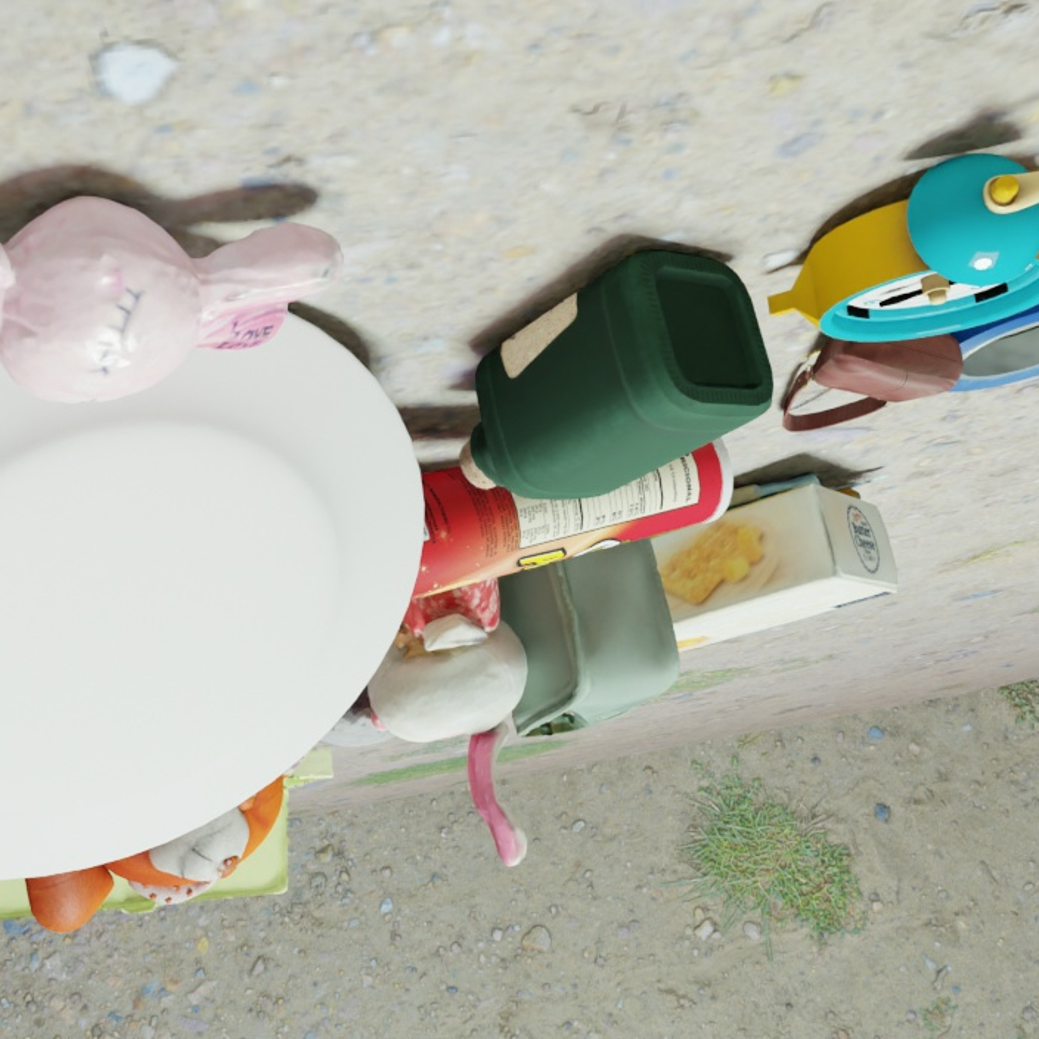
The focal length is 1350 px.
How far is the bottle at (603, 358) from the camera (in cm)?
50.0
